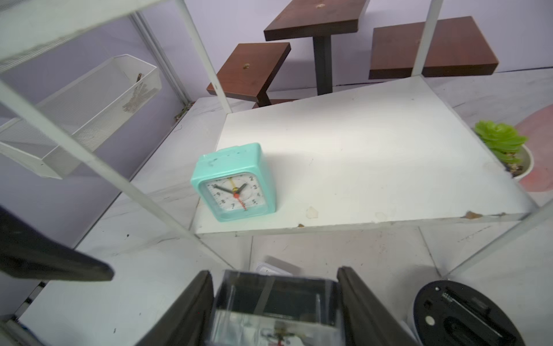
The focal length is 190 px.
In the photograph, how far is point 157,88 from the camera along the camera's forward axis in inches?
22.21

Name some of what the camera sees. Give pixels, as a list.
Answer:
- whitish-grey square clock [275, 302]

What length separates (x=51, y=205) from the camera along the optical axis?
1.526ft

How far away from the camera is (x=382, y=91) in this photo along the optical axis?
26.4 cm

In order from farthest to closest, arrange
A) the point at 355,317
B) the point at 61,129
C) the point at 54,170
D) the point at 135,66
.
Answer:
the point at 135,66
the point at 54,170
the point at 61,129
the point at 355,317

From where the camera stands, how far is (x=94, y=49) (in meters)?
0.520

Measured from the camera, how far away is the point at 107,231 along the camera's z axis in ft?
1.514

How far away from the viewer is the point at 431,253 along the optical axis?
277 mm

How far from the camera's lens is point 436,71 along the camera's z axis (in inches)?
10.78

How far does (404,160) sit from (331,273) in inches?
7.51

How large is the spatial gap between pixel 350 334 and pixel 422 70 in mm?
341

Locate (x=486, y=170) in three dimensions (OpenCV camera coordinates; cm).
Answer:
(18.2, 0.2, 16.5)

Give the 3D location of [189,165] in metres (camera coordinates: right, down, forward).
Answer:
(-0.231, -0.009, 0.537)

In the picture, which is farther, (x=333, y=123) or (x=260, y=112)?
(x=260, y=112)

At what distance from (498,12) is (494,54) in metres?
0.264

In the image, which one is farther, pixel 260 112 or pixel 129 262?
pixel 129 262

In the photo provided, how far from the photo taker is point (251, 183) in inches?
6.80

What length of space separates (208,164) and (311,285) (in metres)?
0.121
